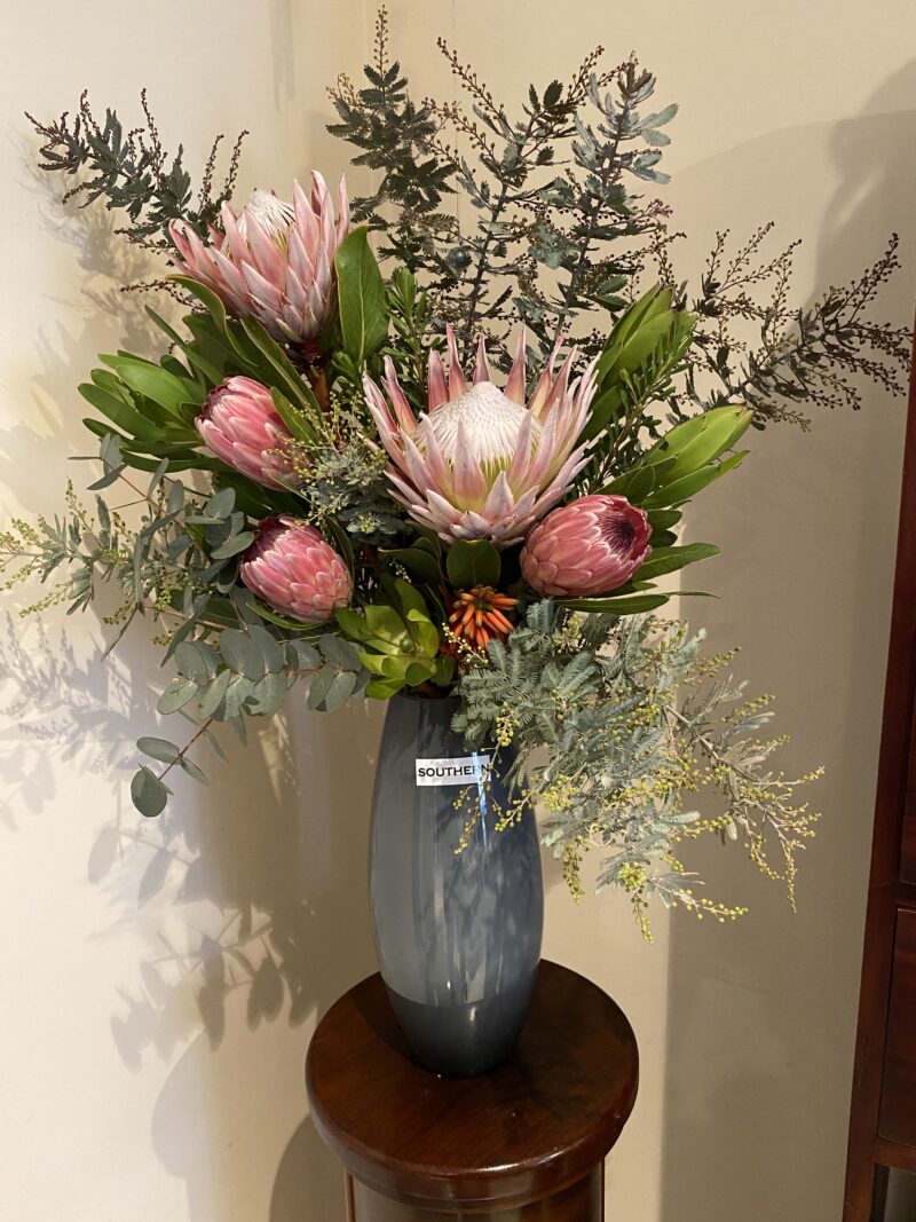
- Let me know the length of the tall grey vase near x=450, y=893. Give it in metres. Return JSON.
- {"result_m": 0.4}
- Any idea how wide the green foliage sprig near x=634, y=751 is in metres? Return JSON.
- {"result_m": 0.2}
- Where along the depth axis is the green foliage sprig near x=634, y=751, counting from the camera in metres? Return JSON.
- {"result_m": 1.2}
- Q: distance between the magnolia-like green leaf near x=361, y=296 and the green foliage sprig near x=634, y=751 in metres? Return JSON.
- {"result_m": 0.5}
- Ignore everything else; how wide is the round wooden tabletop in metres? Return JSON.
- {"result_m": 0.3}
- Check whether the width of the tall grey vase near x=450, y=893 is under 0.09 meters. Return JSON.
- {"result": false}
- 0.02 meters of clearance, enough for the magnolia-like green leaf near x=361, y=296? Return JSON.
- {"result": false}
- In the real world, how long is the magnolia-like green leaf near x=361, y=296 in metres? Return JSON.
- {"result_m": 0.1}
